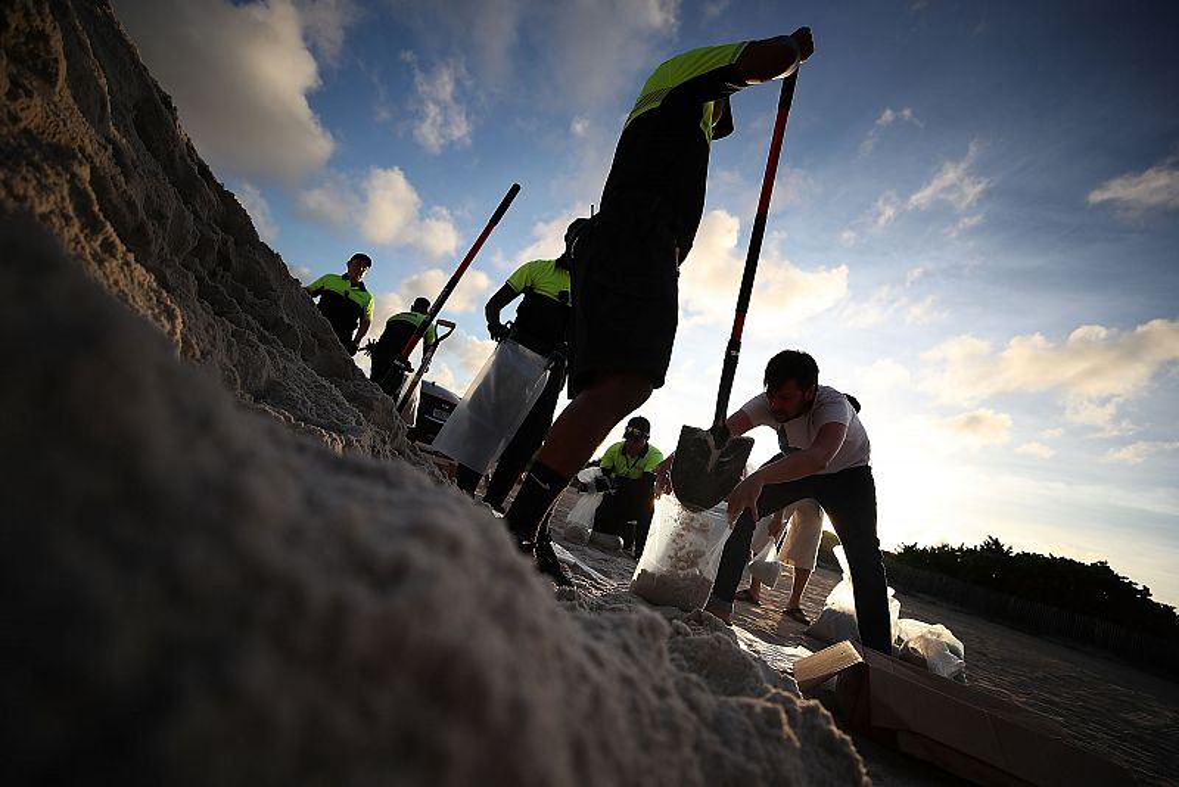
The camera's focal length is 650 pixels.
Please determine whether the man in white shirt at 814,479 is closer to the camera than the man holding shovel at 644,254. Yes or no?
no
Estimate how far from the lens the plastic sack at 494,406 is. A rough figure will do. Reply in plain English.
The plastic sack at 494,406 sits about 2.5 m away.
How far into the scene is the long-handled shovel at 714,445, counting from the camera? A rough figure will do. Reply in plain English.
Estimated at 2.1 m.
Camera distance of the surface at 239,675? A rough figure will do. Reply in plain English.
The depth is 0.5 m.
